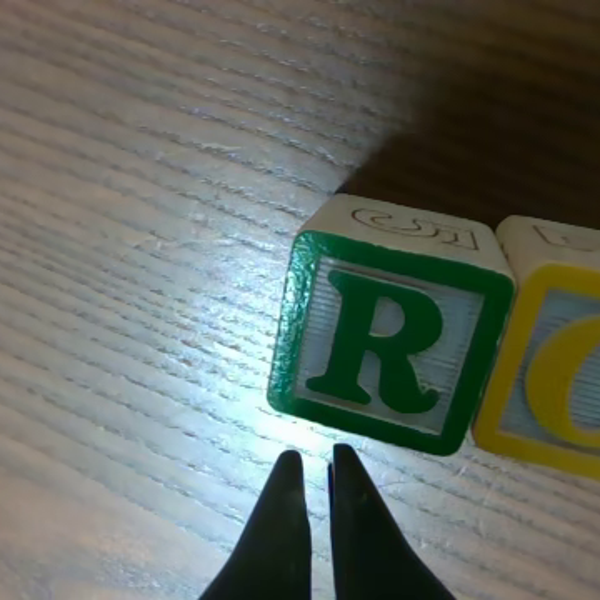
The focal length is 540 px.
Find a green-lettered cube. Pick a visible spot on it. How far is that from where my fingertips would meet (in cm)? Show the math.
Where the fingertips would meet: at (302, 496), depth ≈ 9.5 cm
Green-lettered cube: at (399, 277), depth ≈ 7.2 cm
Forward = object depth - fingertip depth = 7.2 - 9.5 = -2.3 cm
Right of the fingertips ≈ 1.3 cm
Down from the fingertips ≈ -3.8 cm
Total distance = sqrt(forward^2 + right^2 + down^2) = sqrt((-2.3)^2 + 1.3^2 + (-3.8)^2) = 4.6 cm
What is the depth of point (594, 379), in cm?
7.1
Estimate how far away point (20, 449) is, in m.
0.14
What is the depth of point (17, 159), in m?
0.11
